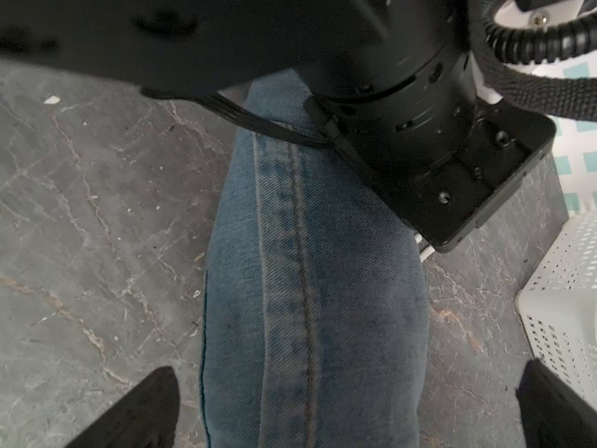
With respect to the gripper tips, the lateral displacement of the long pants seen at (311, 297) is 0.015 meters to the left.
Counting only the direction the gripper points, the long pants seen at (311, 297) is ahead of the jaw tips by 0.052 meters.
